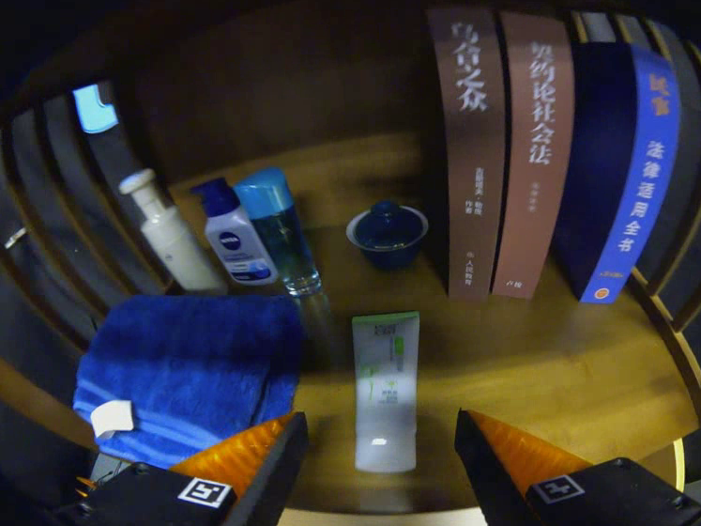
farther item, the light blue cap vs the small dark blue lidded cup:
the small dark blue lidded cup
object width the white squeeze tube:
0.04 m
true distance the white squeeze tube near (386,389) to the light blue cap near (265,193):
0.18 m
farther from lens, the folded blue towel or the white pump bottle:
the white pump bottle
